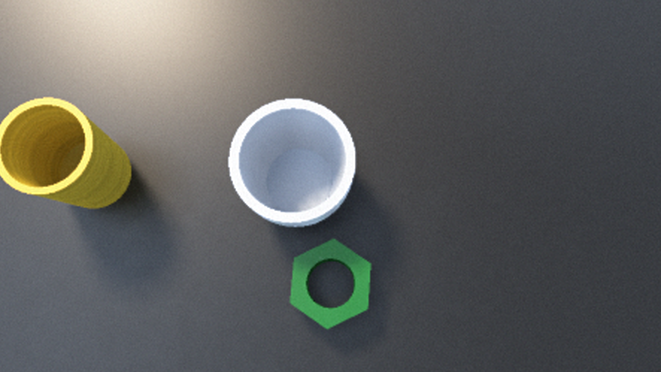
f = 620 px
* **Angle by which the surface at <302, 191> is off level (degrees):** 0 deg
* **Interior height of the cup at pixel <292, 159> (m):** 0.04 m
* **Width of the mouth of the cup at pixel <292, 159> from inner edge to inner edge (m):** 0.04 m
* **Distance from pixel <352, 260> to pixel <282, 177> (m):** 0.05 m
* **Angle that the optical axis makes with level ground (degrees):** 79 deg
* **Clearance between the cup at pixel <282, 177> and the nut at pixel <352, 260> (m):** 0.01 m
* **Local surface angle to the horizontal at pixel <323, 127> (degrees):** 86 deg
